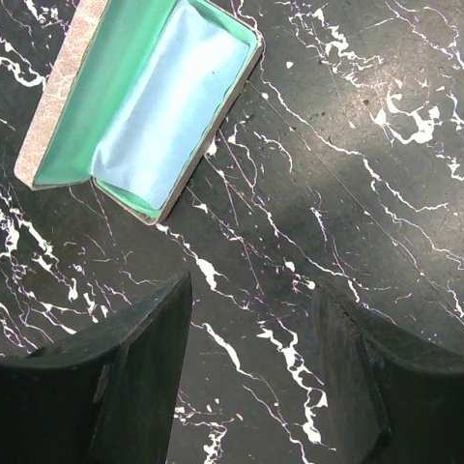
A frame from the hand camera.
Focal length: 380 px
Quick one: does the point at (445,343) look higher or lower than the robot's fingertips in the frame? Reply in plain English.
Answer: In the frame, the point at (445,343) appears lower than the robot's fingertips.
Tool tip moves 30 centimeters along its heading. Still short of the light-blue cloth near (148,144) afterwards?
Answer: No
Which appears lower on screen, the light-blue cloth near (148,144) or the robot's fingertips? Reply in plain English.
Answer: The robot's fingertips are lower in the picture.
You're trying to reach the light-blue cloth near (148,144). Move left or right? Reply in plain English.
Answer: To center on the light-blue cloth near (148,144), the arm must translate left.
